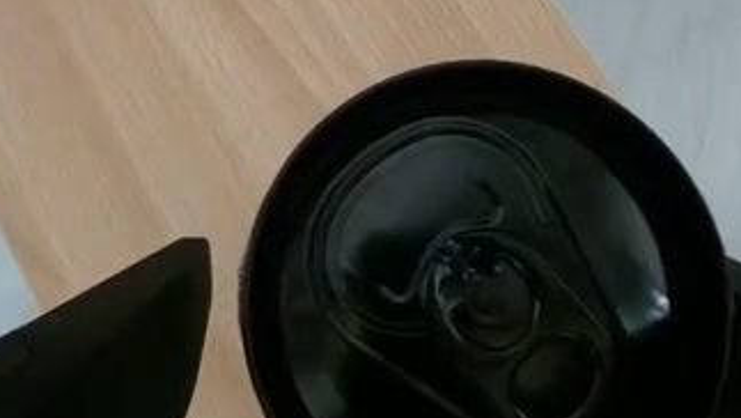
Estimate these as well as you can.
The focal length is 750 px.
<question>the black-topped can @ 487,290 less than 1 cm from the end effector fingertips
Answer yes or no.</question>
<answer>No</answer>
